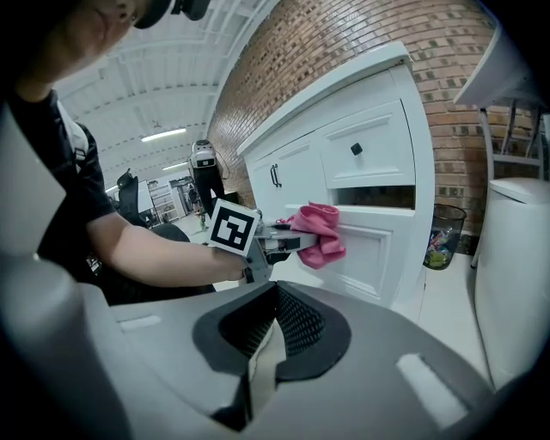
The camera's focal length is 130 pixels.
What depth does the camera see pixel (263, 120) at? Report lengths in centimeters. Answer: Somewhere near 125.7 centimeters.
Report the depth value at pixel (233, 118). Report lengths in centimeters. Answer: Its depth is about 177.4 centimeters.
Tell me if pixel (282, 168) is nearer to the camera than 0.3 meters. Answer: no
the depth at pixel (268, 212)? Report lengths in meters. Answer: I'd say 0.901 meters.
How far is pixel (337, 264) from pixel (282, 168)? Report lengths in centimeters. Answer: Looks like 51.2 centimeters.
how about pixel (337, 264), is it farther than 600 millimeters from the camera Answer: no
